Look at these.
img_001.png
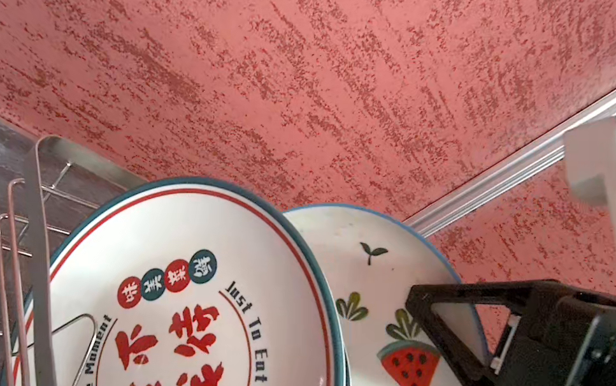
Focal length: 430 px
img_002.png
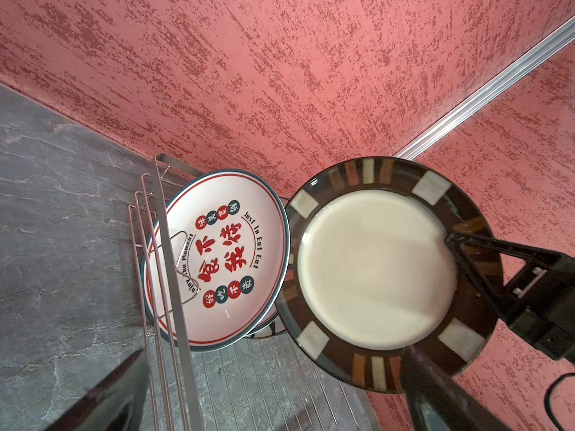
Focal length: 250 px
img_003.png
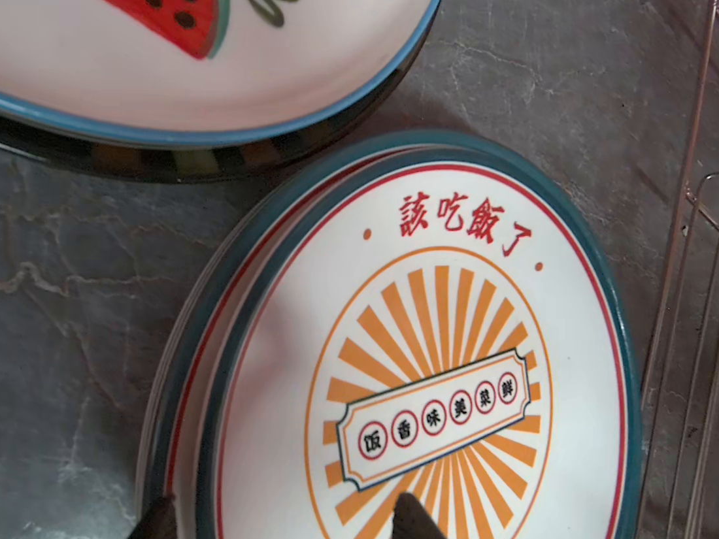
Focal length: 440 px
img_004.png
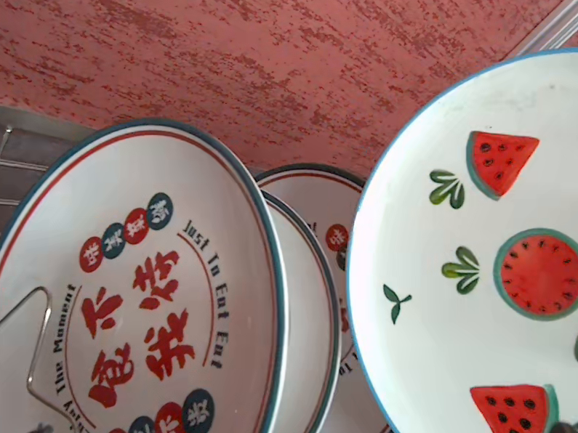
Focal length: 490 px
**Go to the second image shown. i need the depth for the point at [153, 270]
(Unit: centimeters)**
30.9cm.

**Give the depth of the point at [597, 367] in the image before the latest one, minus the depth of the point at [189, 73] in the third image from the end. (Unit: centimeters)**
-21.8cm.

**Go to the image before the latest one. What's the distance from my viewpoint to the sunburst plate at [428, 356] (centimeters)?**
15.7cm.

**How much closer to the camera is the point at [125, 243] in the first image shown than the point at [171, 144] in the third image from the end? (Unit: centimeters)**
26.2cm.

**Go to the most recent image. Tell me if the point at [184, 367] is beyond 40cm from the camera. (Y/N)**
N.

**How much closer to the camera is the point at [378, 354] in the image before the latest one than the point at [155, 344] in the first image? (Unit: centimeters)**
7.3cm.

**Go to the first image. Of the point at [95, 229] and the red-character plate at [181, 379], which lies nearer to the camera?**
The red-character plate at [181, 379].

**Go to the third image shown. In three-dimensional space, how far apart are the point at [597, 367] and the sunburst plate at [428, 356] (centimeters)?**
8.5cm.

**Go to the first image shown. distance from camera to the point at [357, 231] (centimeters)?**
30.4cm.

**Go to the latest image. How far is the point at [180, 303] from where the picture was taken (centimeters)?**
24.0cm.

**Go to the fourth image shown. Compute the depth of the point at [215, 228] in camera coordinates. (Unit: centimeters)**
23.8cm.

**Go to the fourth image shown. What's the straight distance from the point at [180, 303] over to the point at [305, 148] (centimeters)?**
48.5cm.

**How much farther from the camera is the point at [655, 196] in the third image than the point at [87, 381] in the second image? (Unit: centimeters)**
7.4cm.

